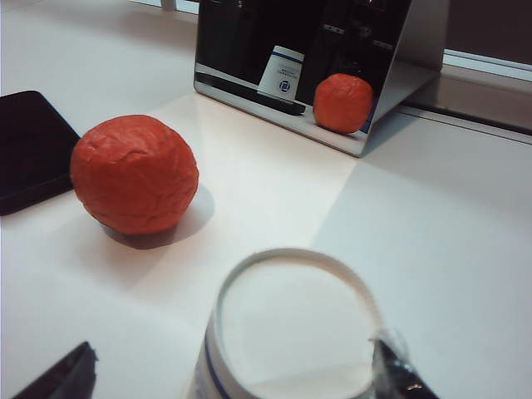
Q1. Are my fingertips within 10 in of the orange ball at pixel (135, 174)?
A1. yes

